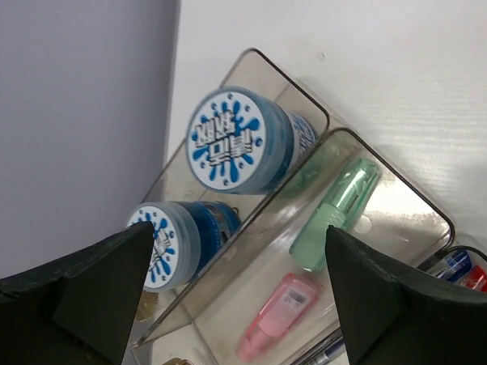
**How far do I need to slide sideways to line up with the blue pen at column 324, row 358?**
Right by 59 mm.

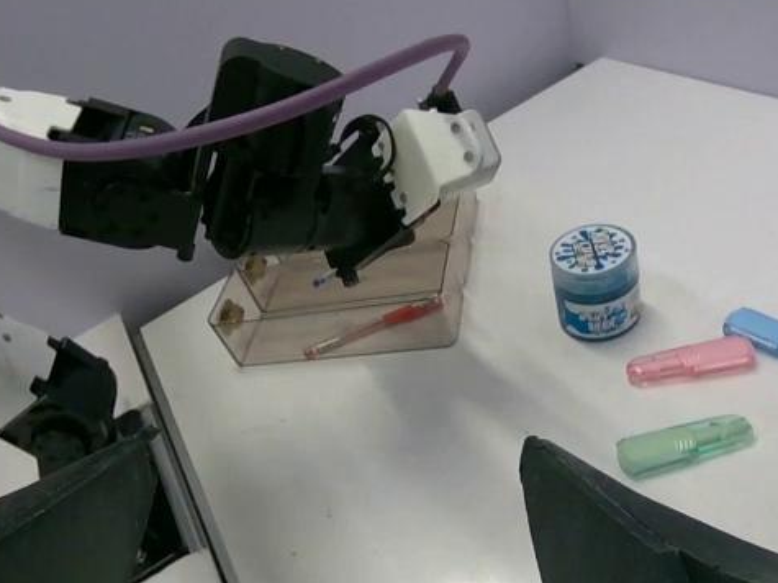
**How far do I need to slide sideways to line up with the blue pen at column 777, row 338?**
Right by 298 mm.

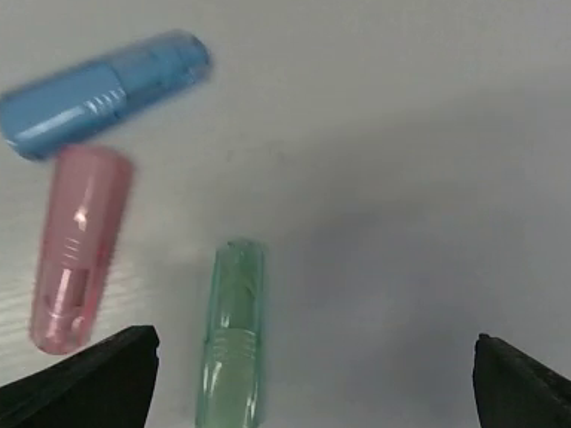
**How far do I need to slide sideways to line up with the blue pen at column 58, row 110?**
Left by 103 mm.

